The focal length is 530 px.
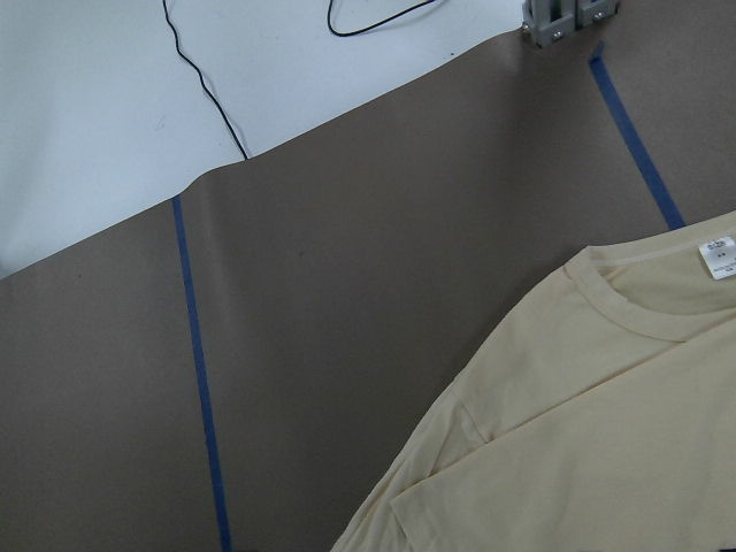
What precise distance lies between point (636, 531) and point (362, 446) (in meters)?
0.190

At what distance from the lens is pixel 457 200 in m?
0.431

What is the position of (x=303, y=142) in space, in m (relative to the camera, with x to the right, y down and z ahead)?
(-0.063, -0.125, 0.502)

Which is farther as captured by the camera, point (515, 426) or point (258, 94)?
point (258, 94)

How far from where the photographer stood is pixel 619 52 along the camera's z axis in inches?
16.30

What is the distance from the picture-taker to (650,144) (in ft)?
1.274

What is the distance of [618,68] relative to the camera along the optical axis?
41.1cm

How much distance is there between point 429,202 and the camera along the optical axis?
440 millimetres

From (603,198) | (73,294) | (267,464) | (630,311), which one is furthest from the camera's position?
(73,294)

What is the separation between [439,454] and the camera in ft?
1.240

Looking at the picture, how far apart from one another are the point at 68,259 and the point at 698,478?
1.971 feet

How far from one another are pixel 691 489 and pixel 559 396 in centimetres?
9.1

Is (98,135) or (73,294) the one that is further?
(98,135)

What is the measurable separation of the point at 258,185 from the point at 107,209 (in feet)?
1.030

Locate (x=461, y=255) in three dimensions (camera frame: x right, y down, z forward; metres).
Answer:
(0.073, -0.015, 0.418)

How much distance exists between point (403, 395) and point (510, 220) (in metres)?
0.158

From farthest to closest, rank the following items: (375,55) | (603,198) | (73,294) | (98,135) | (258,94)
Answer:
(98,135) > (258,94) > (375,55) > (73,294) > (603,198)

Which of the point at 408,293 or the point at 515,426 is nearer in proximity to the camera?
the point at 515,426

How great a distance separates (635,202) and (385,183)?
19.5 cm

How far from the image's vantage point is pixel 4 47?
0.913 metres

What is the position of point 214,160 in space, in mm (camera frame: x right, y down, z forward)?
(-195, -143, 670)

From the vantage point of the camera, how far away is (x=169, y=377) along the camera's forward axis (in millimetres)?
488

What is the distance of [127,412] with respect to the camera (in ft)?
1.626
